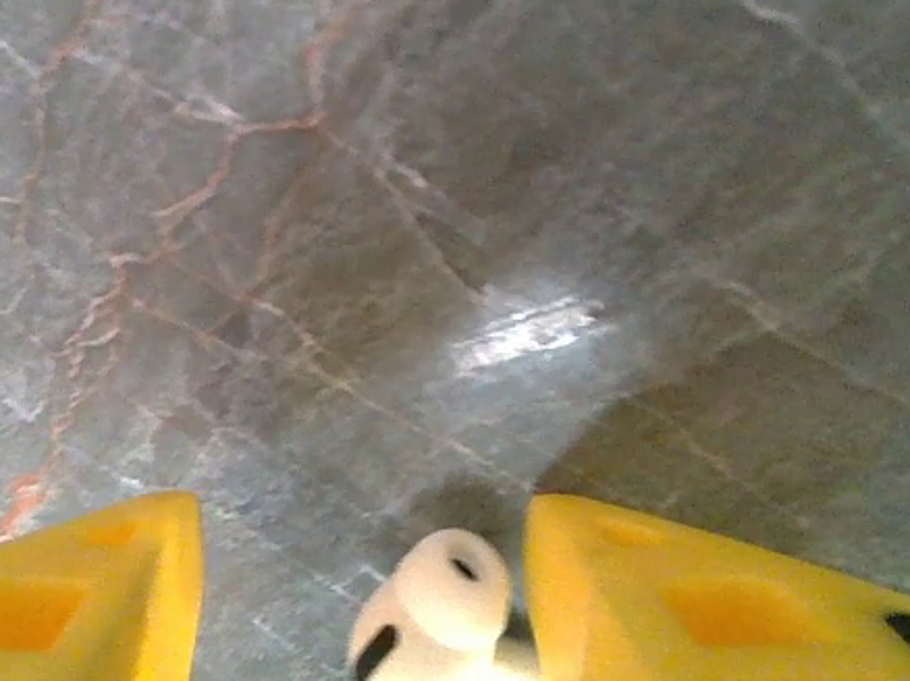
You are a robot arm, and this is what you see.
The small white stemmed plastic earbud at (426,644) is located 14 millimetres from the end effector's fingertips.
